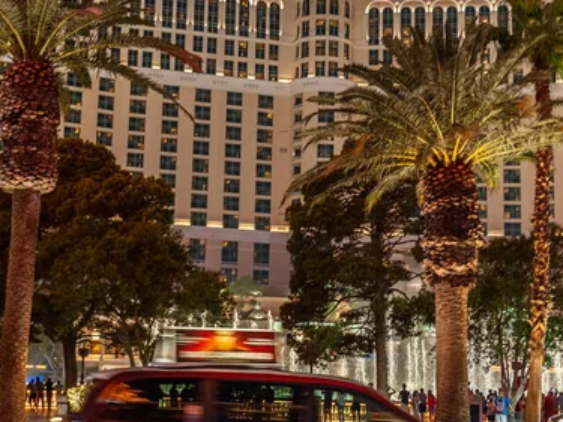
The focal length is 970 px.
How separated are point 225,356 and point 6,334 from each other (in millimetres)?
7814

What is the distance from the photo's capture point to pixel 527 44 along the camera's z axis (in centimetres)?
2382

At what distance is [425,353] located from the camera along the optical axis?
65.2 m

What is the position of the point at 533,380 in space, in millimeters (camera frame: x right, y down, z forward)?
(6693, 4503, 25999)

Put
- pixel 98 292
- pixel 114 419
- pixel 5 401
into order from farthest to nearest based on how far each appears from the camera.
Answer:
1. pixel 98 292
2. pixel 5 401
3. pixel 114 419

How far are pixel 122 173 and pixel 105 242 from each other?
18.1ft

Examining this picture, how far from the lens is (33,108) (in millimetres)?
22693

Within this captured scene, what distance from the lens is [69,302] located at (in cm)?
3609

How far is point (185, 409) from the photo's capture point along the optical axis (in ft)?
34.0

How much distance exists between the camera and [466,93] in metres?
23.7

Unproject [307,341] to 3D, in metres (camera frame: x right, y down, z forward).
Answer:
(1.13, 5.80, 43.04)

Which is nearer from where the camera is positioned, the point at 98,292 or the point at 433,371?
the point at 98,292

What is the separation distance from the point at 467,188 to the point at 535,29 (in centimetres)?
492

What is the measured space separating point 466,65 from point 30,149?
35.1 feet

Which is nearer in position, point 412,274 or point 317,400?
point 317,400

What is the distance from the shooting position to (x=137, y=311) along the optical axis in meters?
37.9

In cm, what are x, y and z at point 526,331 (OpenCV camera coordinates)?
(1014, 498, 4054)

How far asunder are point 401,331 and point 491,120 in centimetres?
1827

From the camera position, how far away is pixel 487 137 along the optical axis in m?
24.1

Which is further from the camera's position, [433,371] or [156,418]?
[433,371]

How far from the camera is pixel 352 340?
4132cm

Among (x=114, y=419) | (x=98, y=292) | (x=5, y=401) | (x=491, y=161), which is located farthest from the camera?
(x=98, y=292)

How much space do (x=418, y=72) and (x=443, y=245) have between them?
15.3ft
